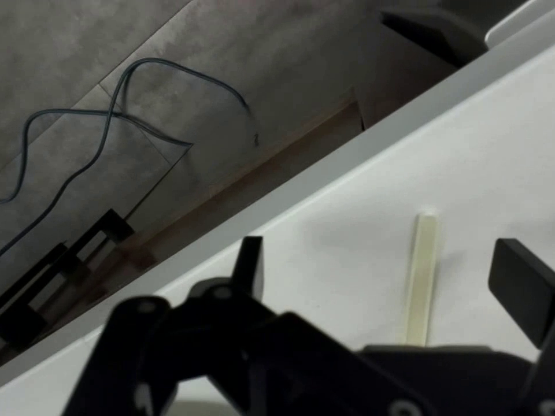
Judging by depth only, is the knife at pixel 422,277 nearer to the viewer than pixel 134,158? yes
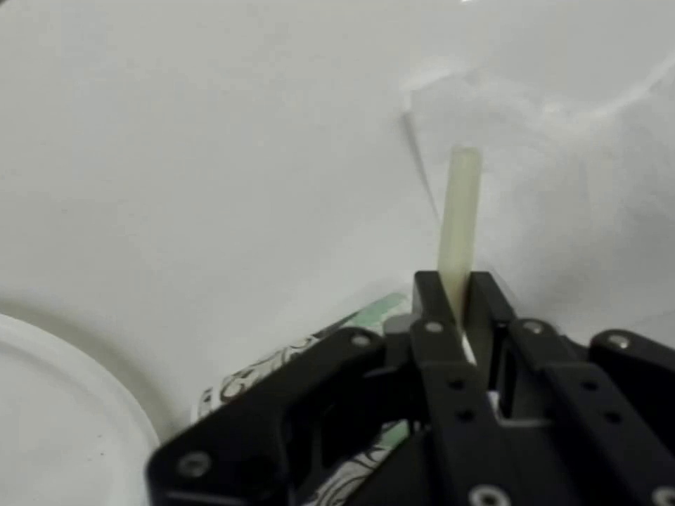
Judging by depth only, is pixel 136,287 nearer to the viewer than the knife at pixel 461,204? no
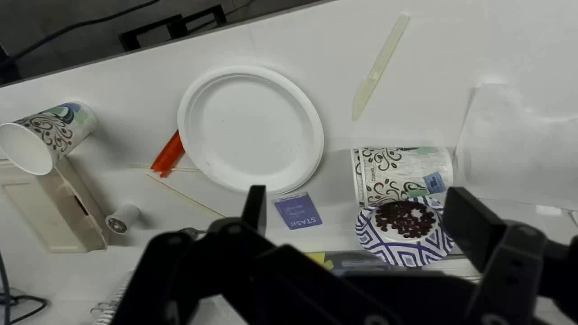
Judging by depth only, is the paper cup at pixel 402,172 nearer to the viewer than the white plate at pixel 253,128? yes
